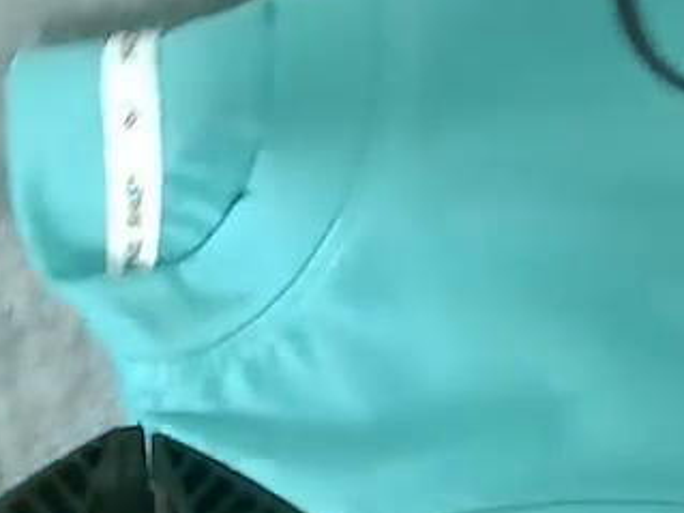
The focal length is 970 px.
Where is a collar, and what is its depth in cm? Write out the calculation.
Pixel: (161, 192)
Edges: (176, 28), (252, 320)
Apparent size = √((252 − 176)² + (320 − 28)²) = 302 px
True size ≈ 6.0 cm
Distance from the camera = focal length × true size ÷ apparent size = 970 × 6.0 ÷ 302 = 19.3 cm
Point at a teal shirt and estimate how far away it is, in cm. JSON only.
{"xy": [549, 310], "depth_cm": 19.5}
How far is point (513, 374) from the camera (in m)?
0.20
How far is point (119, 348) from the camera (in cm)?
20.1
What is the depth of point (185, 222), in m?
0.19
